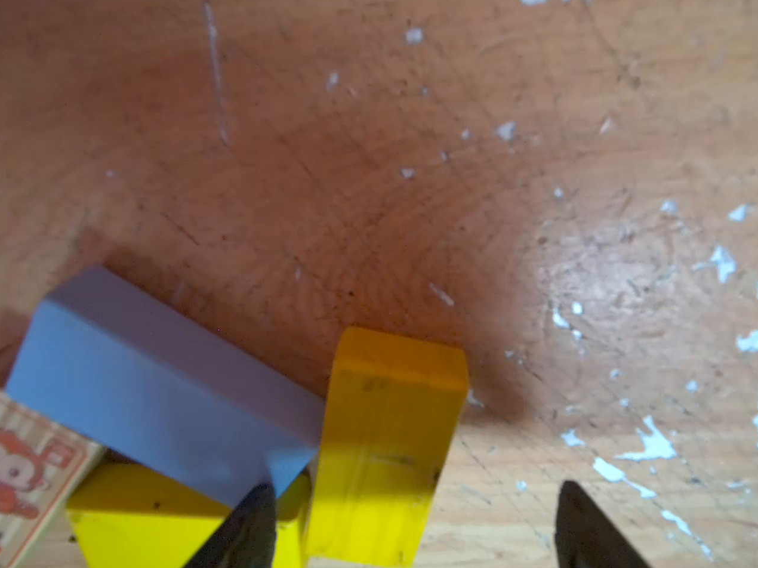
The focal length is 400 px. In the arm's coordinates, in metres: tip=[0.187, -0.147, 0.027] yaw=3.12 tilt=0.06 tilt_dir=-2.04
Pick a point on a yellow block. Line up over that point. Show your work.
Yellow block: at (398, 383)
Spot straight below the gripper: (415, 501)
Error right in the picture ≈ -0.004 m
Error up in the picture ≈ 0.032 m
Picture right, in the arm's axes = (cos(yaw), sin(yaw)) = (cos(3.12), sin(3.12)) = (-1.000, 0.022)
Picture up, in the arm's axes = (-sin(yaw), cos(yaw)) = (-0.022, -1.000)
Move = error right × picture right + error up × picture up = -0.004 × (-1.000, 0.022) + 0.032 × (-0.022, -1.000) = (0.003, -0.032) m
New position = tip + move = (0.187, -0.147) + (0.003, -0.032) = (0.190, -0.179) m
Length of the move = √(0.003² + (-0.032)²) = 0.032 m
Lined up before the move (within 0.02 m)? 0.032 ≥ 0.02, so no
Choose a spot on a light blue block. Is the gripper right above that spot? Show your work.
Light blue block: at (123, 371)
Spot straight below the gripper: (415, 501)
Error right in the picture ≈ -0.059 m
Error up in the picture ≈ 0.037 m
Picture right, in the arm's axes = (cos(yaw), sin(yaw)) = (cos(3.12), sin(3.12)) = (-1.000, 0.022)
Picture up, in the arm's axes = (-sin(yaw), cos(yaw)) = (-0.022, -1.000)
Move = error right × picture right + error up × picture up = -0.059 × (-1.000, 0.022) + 0.037 × (-0.022, -1.000) = (0.058, -0.038) m
New position = tip + move = (0.187, -0.147) + (0.058, -0.038) = (0.245, -0.185) m
Length of the move = √(0.058² + (-0.038)²) = 0.069 m
Lined up (within 0.02 m)? 0.069 ≥ 0.02, so no
